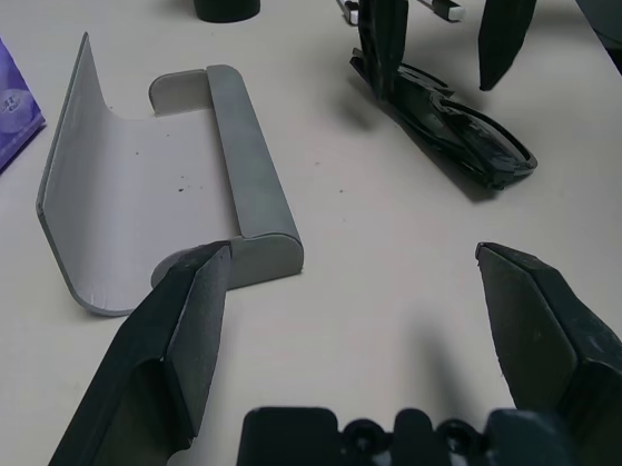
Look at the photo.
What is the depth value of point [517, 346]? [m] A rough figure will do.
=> 0.10 m, roughly.
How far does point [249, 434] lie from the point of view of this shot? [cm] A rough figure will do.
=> It's 6 cm away.
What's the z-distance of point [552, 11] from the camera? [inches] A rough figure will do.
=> That's 15 in.
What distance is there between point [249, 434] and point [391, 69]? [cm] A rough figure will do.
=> Estimated: 20 cm.
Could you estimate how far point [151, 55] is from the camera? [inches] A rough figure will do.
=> The camera is 14 in from point [151, 55].
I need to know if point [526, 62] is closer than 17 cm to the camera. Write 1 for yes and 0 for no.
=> 0
